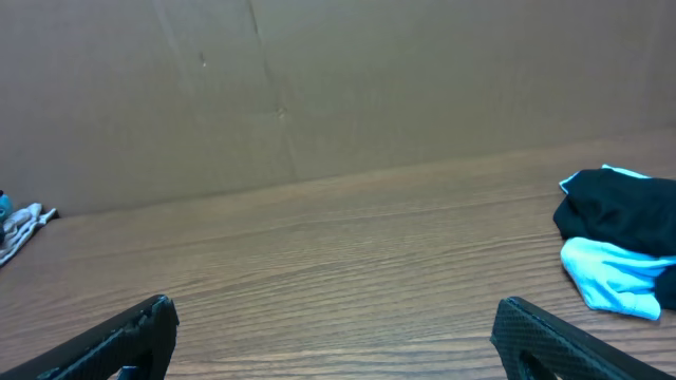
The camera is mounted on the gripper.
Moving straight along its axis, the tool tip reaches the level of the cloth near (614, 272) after 16.6 cm.
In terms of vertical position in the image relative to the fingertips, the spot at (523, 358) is further down.
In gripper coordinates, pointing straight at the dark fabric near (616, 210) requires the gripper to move down.
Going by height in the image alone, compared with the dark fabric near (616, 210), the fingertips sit lower.
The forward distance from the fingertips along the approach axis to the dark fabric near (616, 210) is 22.9 cm.
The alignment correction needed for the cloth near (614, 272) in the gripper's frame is 24.0 cm to the right and 11.6 cm down.
